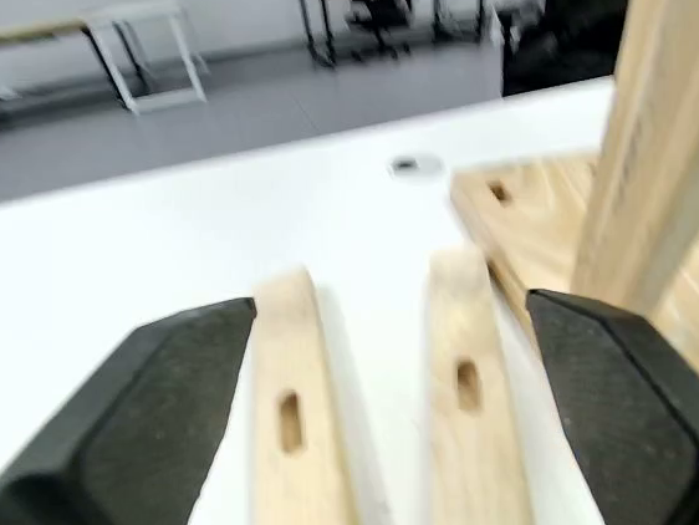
Identify whichever of the spot at pixel <86, 520> and the spot at pixel <468, 227> lies farther from the camera. Answer: the spot at pixel <468, 227>
Please estimate how far the spot at pixel <478, 353> lies from the spot at pixel <478, 284>. Answer: 5.3 cm
distance from camera to the spot at pixel <478, 353>? Answer: 19.3 cm
Is the camera closer to the spot at pixel <510, 256> than to the spot at pixel <480, 407>? Return a boolean. Answer: false
